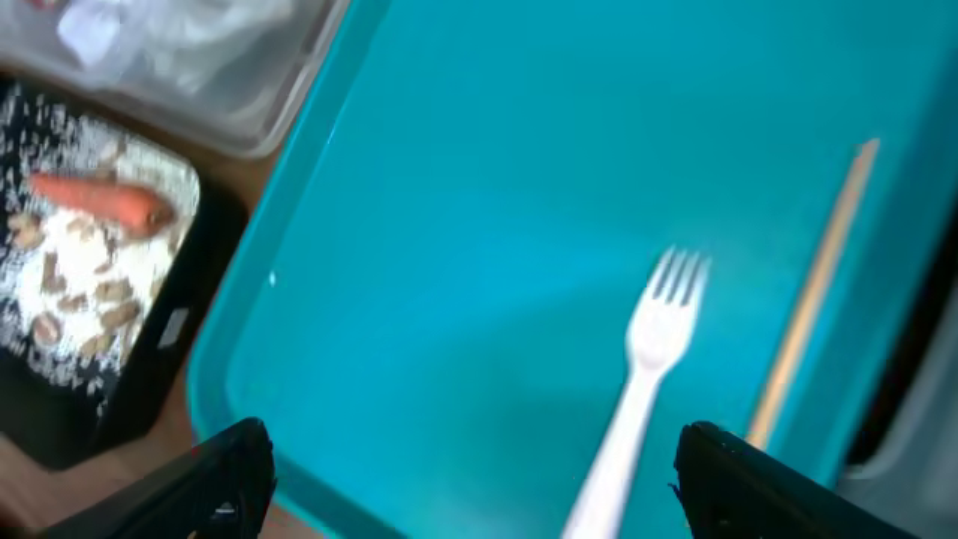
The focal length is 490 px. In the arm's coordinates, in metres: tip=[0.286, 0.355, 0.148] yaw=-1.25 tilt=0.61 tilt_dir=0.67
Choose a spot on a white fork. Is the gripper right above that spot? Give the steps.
White fork: pixel (644, 390)
Going straight down, the gripper lands at: (544, 381)
Offset right in the image ≈ 0.045 m
Offset up in the image ≈ -0.001 m
Image right, in the arm's axes = (cos(yaw), sin(yaw)) = (cos(-1.25), sin(-1.25)) = (0.315, -0.949)
Image up, in the arm's axes = (-sin(yaw), cos(yaw)) = (0.949, 0.315)
Move = offset right × image right + offset up × image up = 0.045 × (0.315, -0.949) + (-0.001) × (0.949, 0.315) = (0.013, -0.043) m
New position = tip + move = (0.286, 0.355) + (0.013, -0.043) = (0.299, 0.312) m
Distance to move = √(0.013² + (-0.043)²) = 0.045 m
Lined up (within 0.02 m)? 0.045 ≥ 0.02, so no
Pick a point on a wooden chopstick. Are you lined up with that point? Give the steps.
Wooden chopstick: pixel (816, 285)
Going straight down, the gripper lands at: (544, 381)
Offset right in the image ≈ 0.118 m
Offset up in the image ≈ 0.044 m
Image right, in the arm's axes = (cos(yaw), sin(yaw)) = (cos(-1.25), sin(-1.25)) = (0.315, -0.949)
Image up, in the arm's axes = (-sin(yaw), cos(yaw)) = (0.949, 0.315)
Move = offset right × image right + offset up × image up = 0.118 × (0.315, -0.949) + 0.044 × (0.949, 0.315) = (0.079, -0.098) m
New position = tip + move = (0.286, 0.355) + (0.079, -0.098) = (0.365, 0.257) m
Distance to move = √(0.079² + (-0.098)²) = 0.126 m
Lined up (within 0.02 m)? 0.126 ≥ 0.02, so no
